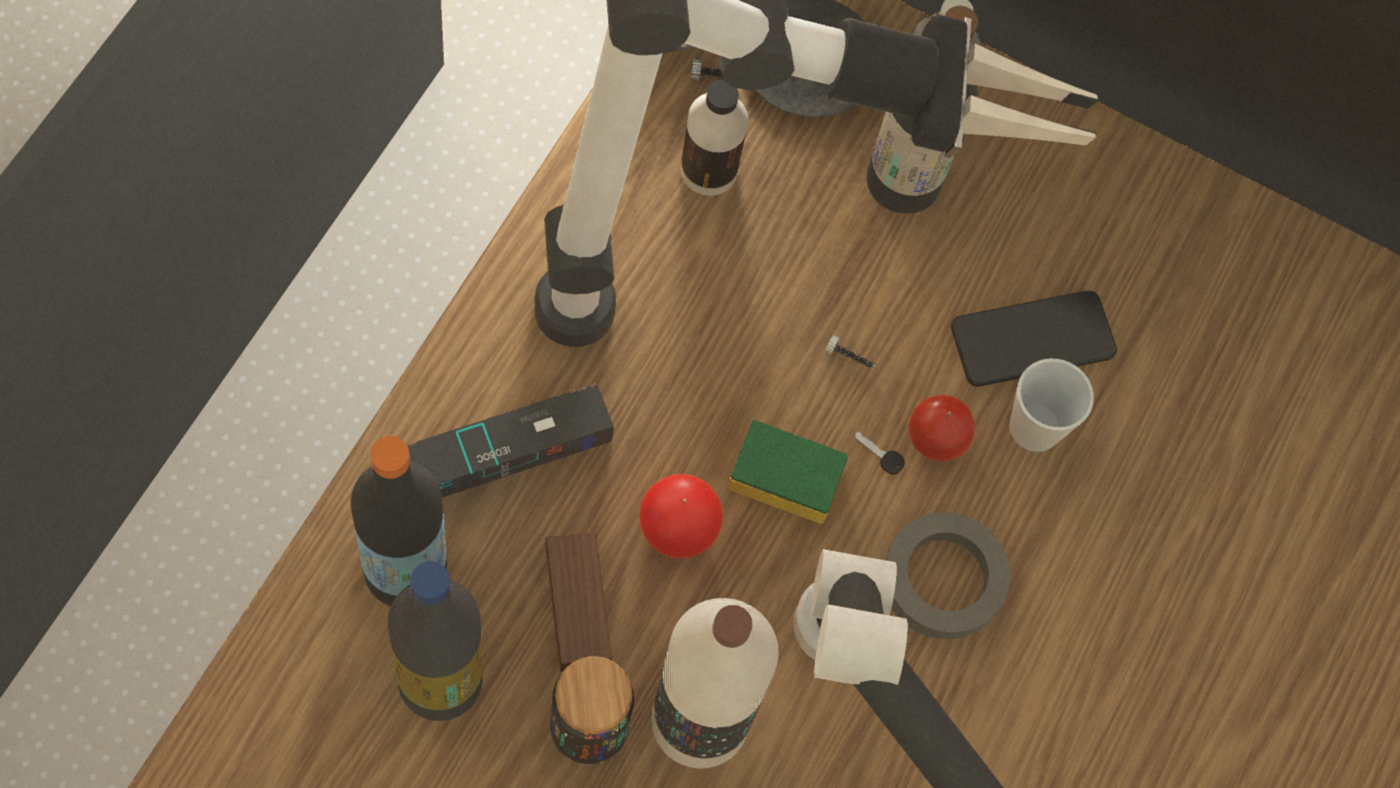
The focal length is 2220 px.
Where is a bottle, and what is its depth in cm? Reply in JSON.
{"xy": [436, 644], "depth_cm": 178.5}
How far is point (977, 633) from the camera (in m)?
2.048
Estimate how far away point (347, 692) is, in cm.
197.9
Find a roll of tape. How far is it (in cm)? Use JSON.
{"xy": [973, 543], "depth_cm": 205.7}
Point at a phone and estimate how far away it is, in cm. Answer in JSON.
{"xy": [1032, 336], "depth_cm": 215.8}
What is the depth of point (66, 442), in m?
2.399
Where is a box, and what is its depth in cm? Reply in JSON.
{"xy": [515, 440], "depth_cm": 204.0}
